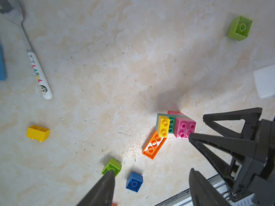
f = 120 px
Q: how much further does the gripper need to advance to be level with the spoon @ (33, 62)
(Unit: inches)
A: 6.5 inches.
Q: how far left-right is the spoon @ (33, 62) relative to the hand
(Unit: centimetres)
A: Left by 21.3 centimetres.
